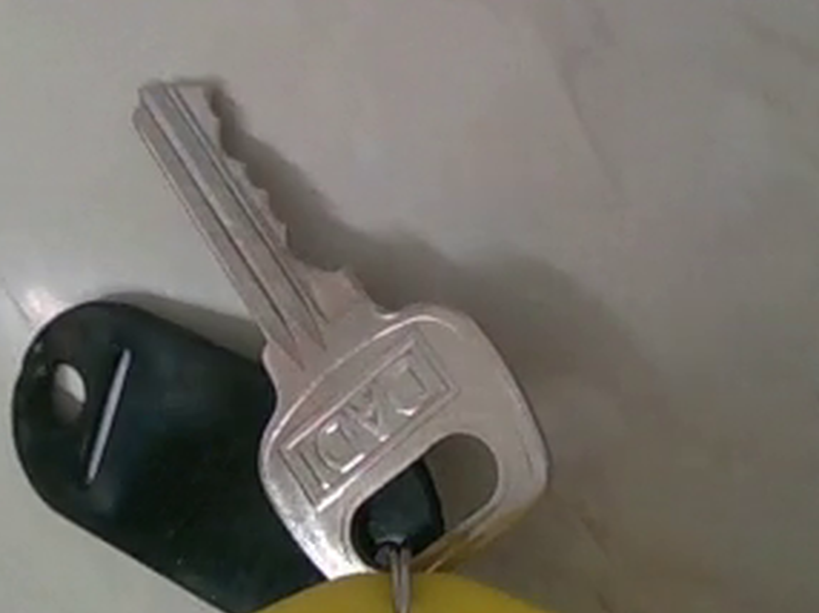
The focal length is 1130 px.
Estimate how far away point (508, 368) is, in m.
0.097
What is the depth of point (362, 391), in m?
0.099
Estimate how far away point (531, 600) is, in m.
0.102
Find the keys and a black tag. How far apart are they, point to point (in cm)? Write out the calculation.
Keys: pixel (353, 385), depth ≈ 9.9 cm
Black tag: pixel (133, 445), depth ≈ 10.8 cm
Gap across the image ≈ 2.3 cm
Depth gap = 10.8 − 9.9 = 0.9 cm
Distance = √(gap across the image² + depth gap²) = √(2.3² + 0.9²) = 2.5 cm
